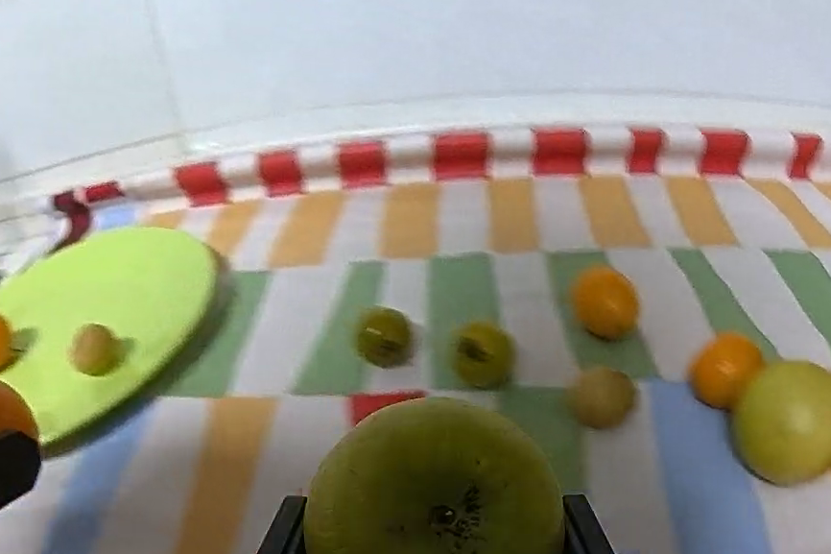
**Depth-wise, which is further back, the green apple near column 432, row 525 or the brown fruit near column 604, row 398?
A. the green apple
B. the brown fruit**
B

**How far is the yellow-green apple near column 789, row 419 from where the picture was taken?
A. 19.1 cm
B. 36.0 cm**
A

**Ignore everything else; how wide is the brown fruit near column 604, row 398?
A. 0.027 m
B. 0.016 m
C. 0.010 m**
A

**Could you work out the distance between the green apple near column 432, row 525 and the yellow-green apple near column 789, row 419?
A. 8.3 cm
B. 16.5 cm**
B

